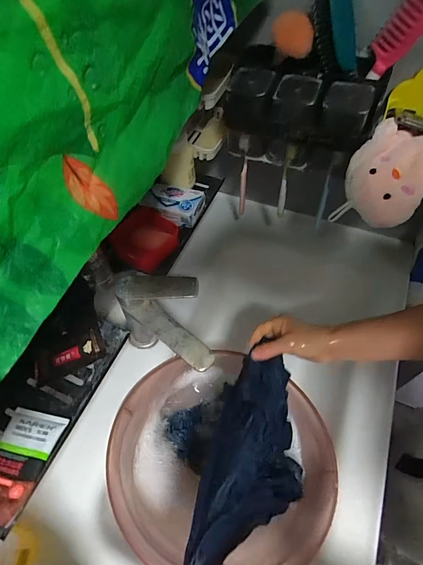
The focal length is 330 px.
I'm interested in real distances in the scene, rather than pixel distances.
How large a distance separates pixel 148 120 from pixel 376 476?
0.528 m

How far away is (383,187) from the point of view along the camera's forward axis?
463mm

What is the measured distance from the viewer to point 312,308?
0.761 metres

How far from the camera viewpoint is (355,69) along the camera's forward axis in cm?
51.3

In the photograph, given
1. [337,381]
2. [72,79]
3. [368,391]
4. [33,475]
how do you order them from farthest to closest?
[337,381], [368,391], [33,475], [72,79]

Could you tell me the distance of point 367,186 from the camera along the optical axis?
465 mm

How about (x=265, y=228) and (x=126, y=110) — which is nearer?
(x=126, y=110)

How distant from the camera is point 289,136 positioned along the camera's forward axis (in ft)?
1.679

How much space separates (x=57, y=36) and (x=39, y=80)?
2.4cm

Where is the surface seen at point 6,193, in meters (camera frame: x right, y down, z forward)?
(-0.108, -0.047, 0.175)

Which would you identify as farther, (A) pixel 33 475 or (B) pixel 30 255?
(A) pixel 33 475

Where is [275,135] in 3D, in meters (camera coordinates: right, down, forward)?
(0.100, -0.230, 0.520)

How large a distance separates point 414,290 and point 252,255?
0.341 m

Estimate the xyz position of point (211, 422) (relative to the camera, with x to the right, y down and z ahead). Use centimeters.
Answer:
(0.0, 24.4, 58.3)

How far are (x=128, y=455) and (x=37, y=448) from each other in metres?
0.205

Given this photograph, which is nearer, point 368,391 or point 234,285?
point 368,391

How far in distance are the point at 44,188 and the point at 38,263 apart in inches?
1.73

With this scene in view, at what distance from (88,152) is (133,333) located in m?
0.417

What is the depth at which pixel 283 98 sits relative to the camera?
0.477 m

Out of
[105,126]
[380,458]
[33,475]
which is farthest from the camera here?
[380,458]

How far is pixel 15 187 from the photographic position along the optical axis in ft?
0.585

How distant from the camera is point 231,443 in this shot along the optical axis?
1.269 feet

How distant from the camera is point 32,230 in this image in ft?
0.637
